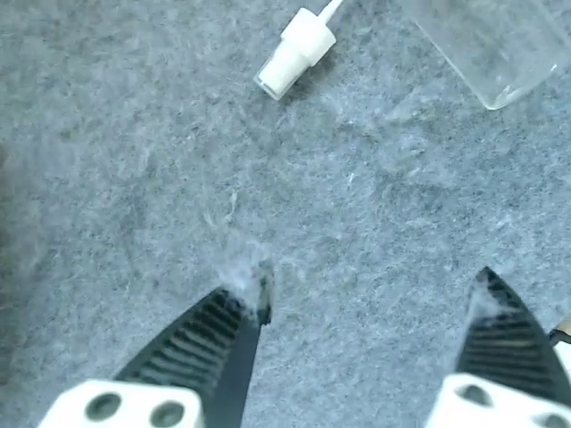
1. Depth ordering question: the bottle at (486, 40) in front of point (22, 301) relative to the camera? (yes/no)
yes
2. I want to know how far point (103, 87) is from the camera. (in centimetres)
Roughly 22.2 cm.
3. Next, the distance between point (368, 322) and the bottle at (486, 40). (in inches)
My estimate is 6.3 in.
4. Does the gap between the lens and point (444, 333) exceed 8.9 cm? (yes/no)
yes
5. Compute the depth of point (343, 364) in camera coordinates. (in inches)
9.0 in, roughly.
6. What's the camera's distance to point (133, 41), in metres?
0.219 m from the camera.
